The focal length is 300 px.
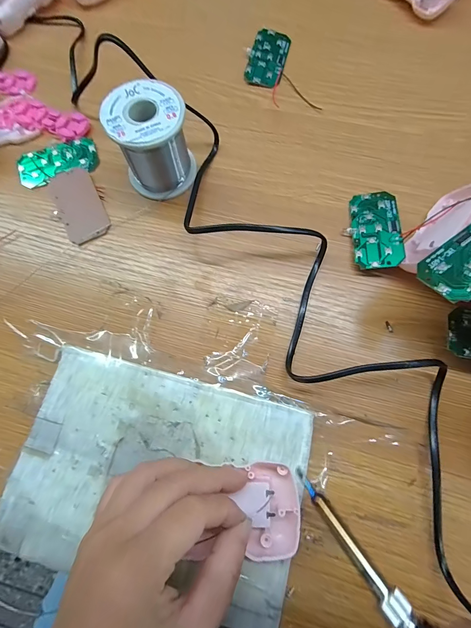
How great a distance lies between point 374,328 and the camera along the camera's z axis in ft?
0.798

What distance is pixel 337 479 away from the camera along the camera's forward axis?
21.6cm

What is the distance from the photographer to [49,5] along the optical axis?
342 millimetres

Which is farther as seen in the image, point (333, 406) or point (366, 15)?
point (366, 15)

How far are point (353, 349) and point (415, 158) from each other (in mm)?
194

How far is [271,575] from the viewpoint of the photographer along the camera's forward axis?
0.197 metres

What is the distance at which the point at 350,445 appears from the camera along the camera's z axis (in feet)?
0.724

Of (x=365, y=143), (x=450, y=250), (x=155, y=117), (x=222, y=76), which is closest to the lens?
(x=450, y=250)

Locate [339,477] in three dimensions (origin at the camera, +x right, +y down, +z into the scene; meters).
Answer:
(0.074, 0.116, 0.216)

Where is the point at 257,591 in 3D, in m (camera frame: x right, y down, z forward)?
(0.014, 0.177, 0.194)

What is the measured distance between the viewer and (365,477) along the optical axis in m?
0.216

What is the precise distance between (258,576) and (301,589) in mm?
31

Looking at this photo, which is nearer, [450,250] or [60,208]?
[450,250]

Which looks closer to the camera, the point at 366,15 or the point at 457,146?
the point at 457,146

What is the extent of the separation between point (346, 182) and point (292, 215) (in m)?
0.062

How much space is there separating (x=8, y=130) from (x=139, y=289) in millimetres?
226

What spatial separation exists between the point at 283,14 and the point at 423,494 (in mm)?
490

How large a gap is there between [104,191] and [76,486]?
0.244 meters

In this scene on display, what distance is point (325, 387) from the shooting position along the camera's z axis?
23.5 centimetres

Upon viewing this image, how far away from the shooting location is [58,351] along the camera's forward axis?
0.242 meters

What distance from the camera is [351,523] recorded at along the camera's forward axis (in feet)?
0.679

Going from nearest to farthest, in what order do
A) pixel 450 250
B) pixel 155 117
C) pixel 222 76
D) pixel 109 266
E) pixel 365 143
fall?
pixel 450 250, pixel 155 117, pixel 109 266, pixel 365 143, pixel 222 76

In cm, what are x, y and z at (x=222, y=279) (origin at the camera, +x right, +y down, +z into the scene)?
(-1.1, -2.9, 25.6)
